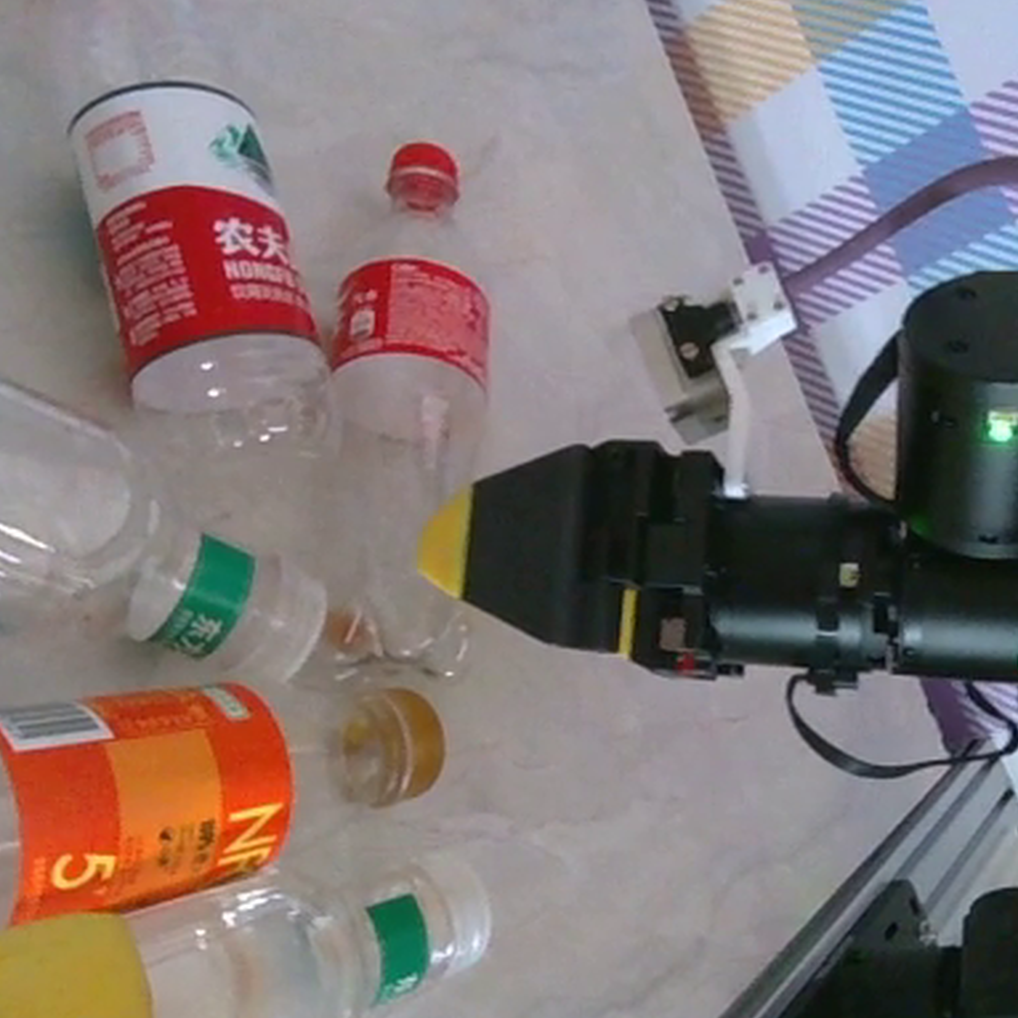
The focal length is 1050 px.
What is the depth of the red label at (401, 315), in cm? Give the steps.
True size ≈ 5.6 cm
Endpoints: (341, 309), (486, 325)
Apparent size = √((486 - 341)² + (325 - 309)²) = 146 px
Depth = focal length · true size / apparent size = 1050 · 5.6 / 146 = 40.3 cm
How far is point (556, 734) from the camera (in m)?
0.465
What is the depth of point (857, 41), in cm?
76.4
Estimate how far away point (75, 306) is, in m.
0.355
